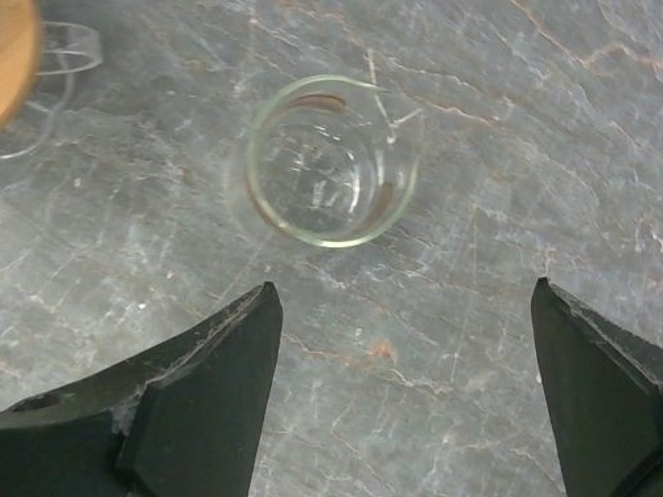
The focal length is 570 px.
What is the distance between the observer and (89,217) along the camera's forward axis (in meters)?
0.349

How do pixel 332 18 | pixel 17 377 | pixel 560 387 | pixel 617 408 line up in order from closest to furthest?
pixel 617 408, pixel 560 387, pixel 17 377, pixel 332 18

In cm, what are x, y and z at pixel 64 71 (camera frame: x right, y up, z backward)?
(-15.1, 10.2, -34.4)

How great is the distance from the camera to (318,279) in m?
0.374

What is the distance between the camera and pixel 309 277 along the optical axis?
14.66 inches

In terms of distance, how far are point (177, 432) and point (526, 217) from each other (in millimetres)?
357

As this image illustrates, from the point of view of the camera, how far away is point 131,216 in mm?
352

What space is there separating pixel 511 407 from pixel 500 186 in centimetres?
16.2

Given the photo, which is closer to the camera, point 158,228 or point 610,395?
point 610,395

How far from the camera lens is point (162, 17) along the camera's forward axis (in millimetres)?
353

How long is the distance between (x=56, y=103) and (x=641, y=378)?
34.7 cm

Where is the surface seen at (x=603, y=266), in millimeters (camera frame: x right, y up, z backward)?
(211, -14, -413)

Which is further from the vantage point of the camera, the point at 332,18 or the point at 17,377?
the point at 332,18

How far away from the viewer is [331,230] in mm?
374

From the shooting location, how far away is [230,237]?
36.3 centimetres

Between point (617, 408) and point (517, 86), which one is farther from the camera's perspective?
point (517, 86)

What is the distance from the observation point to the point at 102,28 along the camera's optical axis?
0.347m

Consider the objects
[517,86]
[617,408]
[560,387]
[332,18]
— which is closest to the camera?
[617,408]

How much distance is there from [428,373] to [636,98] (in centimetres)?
27.1

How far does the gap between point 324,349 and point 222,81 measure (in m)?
0.181

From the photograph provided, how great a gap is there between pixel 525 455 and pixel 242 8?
36.5 centimetres

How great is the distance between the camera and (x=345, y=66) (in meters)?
0.374

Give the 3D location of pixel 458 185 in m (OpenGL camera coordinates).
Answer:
(0.090, 0.045, -0.390)
